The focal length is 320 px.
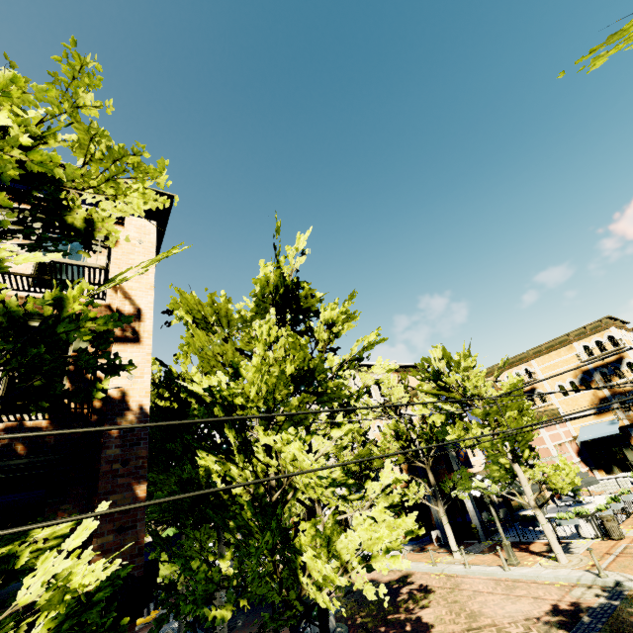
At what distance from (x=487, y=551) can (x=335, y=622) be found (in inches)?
365

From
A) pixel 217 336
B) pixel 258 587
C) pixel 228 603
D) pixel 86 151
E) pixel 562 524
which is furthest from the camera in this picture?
pixel 562 524

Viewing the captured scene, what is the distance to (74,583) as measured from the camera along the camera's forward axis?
2.32 meters

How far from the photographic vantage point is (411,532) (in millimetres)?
6824

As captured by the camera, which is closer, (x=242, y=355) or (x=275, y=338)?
(x=275, y=338)

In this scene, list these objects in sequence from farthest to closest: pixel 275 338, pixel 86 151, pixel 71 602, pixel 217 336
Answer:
pixel 275 338
pixel 217 336
pixel 86 151
pixel 71 602

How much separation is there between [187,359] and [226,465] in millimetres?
2976

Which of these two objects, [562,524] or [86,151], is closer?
[86,151]

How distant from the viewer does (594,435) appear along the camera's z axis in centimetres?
2639

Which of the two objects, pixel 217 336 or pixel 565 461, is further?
pixel 565 461

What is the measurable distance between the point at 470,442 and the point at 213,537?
37.5 ft

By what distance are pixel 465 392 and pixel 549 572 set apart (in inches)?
290

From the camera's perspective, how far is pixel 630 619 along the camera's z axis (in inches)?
345

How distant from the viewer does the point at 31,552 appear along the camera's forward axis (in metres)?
3.57

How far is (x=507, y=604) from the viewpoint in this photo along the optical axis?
11180 mm

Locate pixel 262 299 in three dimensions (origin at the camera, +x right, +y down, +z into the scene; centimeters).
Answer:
(-141, -45, 826)

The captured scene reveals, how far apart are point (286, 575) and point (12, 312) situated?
244 inches

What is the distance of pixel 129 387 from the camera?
23.5ft

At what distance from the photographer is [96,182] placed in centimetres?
466

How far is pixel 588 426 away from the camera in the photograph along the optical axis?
28.0m

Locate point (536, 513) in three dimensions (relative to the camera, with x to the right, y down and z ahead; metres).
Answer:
(9.63, 8.63, 13.84)

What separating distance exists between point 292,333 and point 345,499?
186 inches

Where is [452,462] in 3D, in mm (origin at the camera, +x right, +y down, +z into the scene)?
(8976, 9629, 20891)
